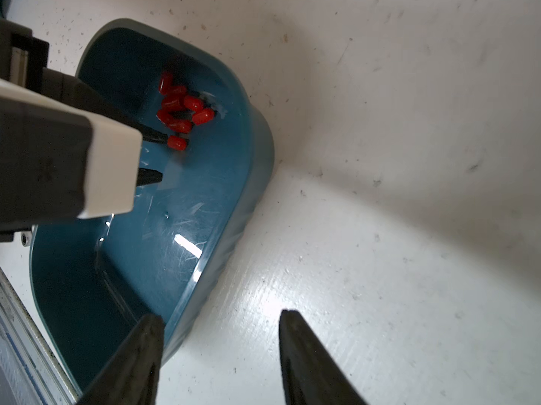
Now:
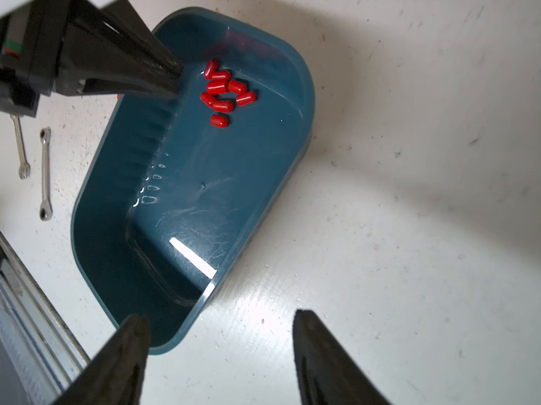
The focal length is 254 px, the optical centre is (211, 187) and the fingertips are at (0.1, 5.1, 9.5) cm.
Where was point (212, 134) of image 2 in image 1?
[171, 158]
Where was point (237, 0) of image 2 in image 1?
out of view
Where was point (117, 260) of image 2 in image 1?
[85, 295]
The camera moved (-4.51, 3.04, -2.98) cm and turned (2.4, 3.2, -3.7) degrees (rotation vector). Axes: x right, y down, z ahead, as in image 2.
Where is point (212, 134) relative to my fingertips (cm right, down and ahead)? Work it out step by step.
Same point in image 1: (171, 158)
Lens distortion: small
With the camera's turn undone = (171, 158) rotated by (-2.4, -3.2, 3.7) degrees = (158, 165)
Shift in x = 158 - 212 = -54 px
Pixels from centre = 158 - 211 = -53 px
Depth = (focal length * move right - pixels from centre * move ahead) / shift = (254 * (-4.51) - (-53) * (-2.98)) / (-54) = (-1145.54 - 157.94) / (-54) = -1303.48 / (-54) = 24.1 cm
Right of the camera ≈ 0.1 cm
Down from the camera ≈ -4.7 cm
Offset = (right, down, depth) - fingertips = (0.1, -4.7, 24.1) - (0.1, 5.1, 9.5) = (0.0, -9.8, 14.6) cm
Between the fingers? no
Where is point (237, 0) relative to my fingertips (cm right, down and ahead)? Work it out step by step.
Same point in image 1: out of view, so can't triangulate
Depth ≈ 24.3 cm
Right of the camera ≈ 2.5 cm
Down from the camera ≈ -16.7 cm
Offset = (right, down, depth) - fingertips = (2.5, -16.7, 24.3) - (0.1, 5.1, 9.5) = (2.4, -21.8, 14.8) cm
Between the fingers? no
